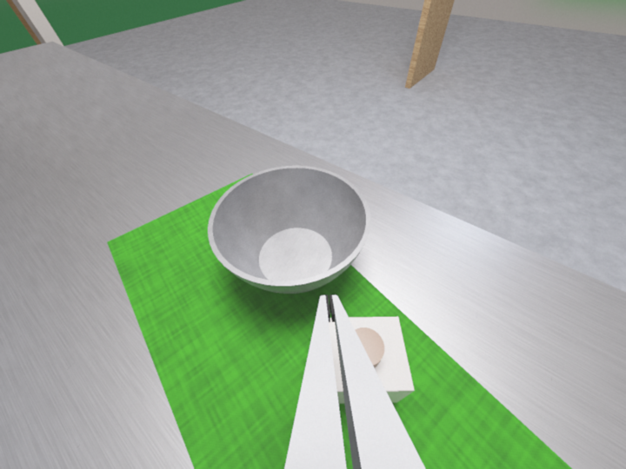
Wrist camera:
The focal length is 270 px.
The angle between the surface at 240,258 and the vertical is 26 deg.
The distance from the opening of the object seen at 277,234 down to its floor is 0.078 meters.
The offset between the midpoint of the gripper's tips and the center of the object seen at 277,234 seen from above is 0.129 meters.
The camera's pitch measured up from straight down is 39 deg.
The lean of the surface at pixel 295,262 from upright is 90 deg.
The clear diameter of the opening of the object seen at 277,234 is 0.165 meters.
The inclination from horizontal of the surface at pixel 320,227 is 58 deg.
